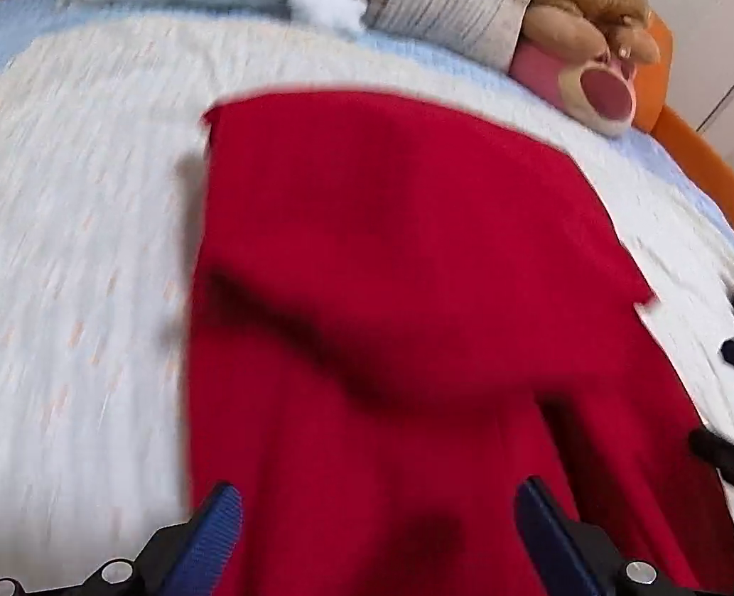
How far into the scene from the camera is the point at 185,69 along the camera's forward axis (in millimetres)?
377

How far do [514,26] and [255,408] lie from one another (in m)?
0.860

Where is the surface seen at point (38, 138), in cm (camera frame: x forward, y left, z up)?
(26.0, 25.8, 14.1)

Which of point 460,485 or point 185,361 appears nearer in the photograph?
point 460,485

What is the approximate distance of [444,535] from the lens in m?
0.138

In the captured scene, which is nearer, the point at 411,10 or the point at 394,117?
the point at 394,117

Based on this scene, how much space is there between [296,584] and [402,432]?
0.233 ft

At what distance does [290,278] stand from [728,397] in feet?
1.491

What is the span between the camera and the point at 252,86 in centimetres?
39.0

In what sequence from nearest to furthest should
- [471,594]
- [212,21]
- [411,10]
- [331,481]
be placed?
[471,594] < [331,481] < [212,21] < [411,10]

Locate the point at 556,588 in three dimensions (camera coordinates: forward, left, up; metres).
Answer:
(0.074, -0.043, -0.063)

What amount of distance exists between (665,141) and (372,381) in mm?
1378

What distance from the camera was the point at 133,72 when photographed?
0.347m

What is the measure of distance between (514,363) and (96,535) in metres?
0.188

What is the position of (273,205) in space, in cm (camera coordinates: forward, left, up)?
(21.7, 4.7, 4.8)

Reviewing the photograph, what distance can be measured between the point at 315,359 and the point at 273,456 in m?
0.044

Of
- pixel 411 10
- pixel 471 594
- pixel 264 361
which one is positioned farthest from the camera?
pixel 411 10

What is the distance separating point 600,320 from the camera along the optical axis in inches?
8.50

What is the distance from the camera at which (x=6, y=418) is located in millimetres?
144

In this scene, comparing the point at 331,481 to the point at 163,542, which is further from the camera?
the point at 331,481

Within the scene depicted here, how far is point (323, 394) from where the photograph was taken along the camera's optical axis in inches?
6.73

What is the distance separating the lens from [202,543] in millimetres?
79

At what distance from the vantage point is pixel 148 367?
7.38 inches
